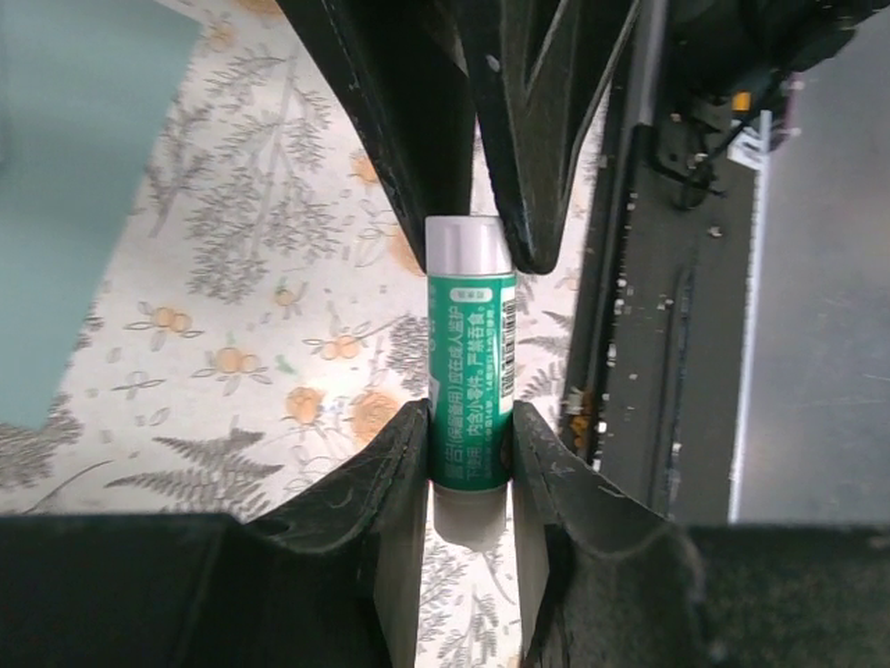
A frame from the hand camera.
- required jaw opening for the glue stick: 1.8 cm.
- the glue stick span: 7.4 cm.
